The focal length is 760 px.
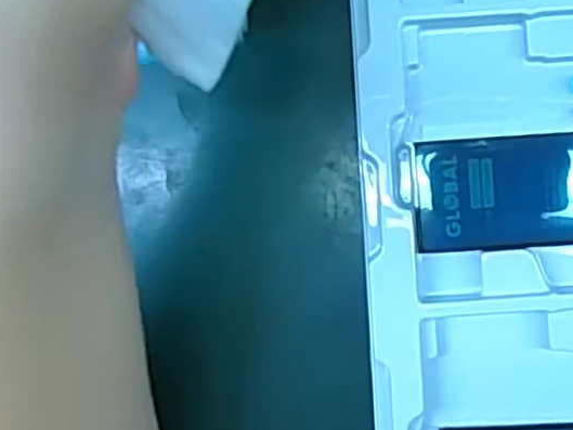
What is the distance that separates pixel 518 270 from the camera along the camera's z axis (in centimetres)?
25.8

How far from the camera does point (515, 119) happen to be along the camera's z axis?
0.261 meters

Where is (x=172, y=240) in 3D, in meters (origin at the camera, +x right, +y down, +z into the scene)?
(-0.041, 0.009, 0.314)

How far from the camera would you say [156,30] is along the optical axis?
0.708 ft

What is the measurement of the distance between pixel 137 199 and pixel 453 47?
135 millimetres

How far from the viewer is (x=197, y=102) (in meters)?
0.308

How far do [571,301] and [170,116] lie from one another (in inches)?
6.54

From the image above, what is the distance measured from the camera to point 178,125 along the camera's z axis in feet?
1.013

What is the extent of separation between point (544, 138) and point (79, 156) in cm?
15.0

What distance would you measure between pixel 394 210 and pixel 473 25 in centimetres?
7.2

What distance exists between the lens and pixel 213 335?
0.316 m

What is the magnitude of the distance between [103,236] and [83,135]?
0.036 meters

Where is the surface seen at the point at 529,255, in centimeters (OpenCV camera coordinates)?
(8.4, 1.4, 25.7)

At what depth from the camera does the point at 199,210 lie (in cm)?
31.2

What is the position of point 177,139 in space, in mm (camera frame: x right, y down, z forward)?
(-40, -30, 309)

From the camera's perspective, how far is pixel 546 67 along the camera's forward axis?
0.257 meters

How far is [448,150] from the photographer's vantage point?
265mm

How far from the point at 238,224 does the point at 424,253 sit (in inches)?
3.12
